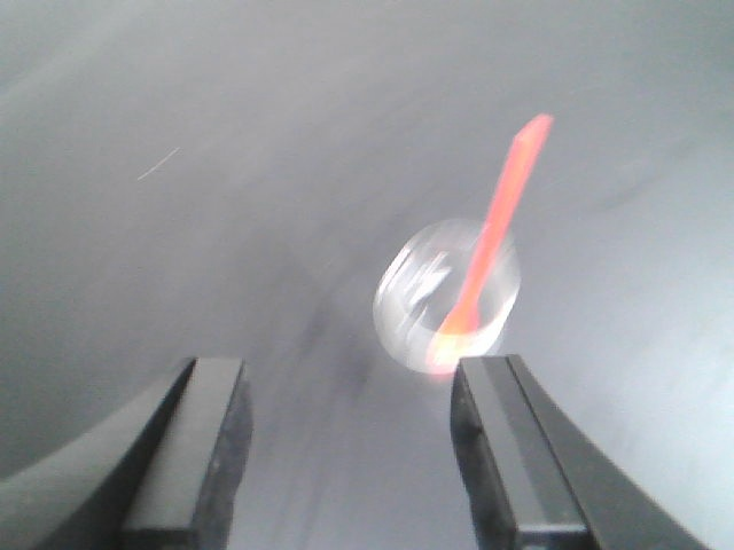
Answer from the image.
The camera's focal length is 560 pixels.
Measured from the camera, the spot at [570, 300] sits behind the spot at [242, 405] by 20.8 centimeters.
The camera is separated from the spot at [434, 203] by 35.3 centimeters.
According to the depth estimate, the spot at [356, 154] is 38.1 centimeters from the camera.
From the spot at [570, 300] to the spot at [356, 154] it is 16.5 centimeters.
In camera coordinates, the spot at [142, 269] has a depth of 38.3 centimeters.
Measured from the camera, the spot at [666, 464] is 27.1 centimeters away.
